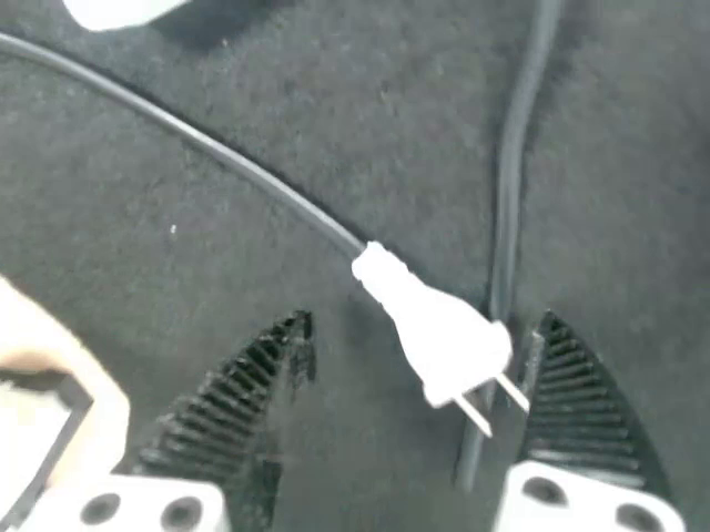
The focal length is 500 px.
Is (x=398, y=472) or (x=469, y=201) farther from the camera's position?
(x=398, y=472)

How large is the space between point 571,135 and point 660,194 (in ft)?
0.086

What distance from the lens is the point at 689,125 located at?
10.9cm

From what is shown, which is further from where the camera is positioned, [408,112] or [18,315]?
[18,315]

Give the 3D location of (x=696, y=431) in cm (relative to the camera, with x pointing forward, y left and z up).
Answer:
(14.9, -10.3, -5.1)

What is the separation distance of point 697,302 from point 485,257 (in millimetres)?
56

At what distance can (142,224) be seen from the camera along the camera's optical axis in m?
0.126

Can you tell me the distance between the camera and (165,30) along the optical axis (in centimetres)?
10.5

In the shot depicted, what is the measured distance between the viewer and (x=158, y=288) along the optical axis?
0.135 metres

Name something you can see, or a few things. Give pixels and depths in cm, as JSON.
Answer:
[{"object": "white two-prong plug", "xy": [438, 333], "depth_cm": 13.0}]

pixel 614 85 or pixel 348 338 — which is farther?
pixel 348 338

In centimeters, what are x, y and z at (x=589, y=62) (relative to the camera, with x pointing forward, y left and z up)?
(10.4, -4.9, 4.0)

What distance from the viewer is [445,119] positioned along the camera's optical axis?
11.1 centimetres

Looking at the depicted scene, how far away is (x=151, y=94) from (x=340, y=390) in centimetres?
9.3

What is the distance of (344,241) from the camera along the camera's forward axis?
12.5 centimetres

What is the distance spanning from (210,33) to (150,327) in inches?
3.13

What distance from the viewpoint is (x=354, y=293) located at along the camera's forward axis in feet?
0.434

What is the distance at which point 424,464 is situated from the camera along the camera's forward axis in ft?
0.527
